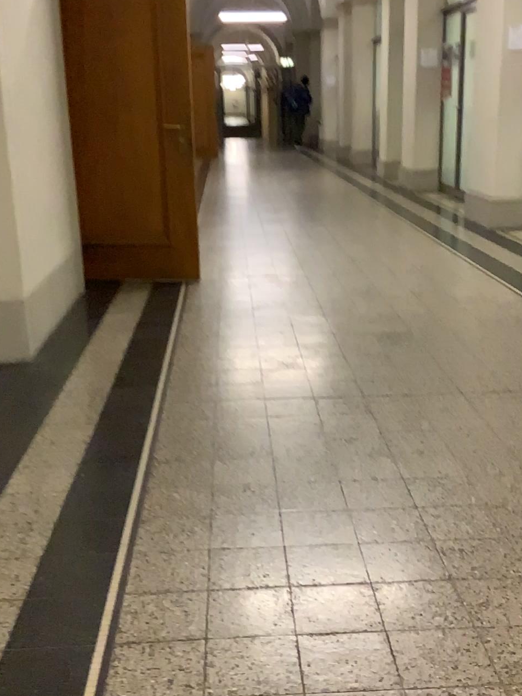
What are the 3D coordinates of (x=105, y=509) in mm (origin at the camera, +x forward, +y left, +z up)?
(2541, 450, -468)

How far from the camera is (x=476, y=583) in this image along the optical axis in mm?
2102

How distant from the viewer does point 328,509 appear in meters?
2.51

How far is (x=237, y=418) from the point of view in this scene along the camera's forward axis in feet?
10.5

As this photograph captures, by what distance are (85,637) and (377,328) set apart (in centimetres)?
266

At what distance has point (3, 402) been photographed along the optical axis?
3.43 m

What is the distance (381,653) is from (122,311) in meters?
3.26

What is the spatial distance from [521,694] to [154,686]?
72 cm

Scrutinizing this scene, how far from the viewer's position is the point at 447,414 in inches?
125

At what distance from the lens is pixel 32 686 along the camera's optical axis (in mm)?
1768

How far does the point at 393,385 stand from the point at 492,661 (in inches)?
69.3

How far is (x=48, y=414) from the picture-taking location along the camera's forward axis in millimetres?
3294

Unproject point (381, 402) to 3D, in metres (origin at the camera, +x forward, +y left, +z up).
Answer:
(3.33, -0.46, -0.21)

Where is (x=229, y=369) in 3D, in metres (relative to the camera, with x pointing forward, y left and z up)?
(3.76, 0.14, -0.09)

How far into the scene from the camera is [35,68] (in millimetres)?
4610

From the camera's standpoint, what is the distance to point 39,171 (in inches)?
183
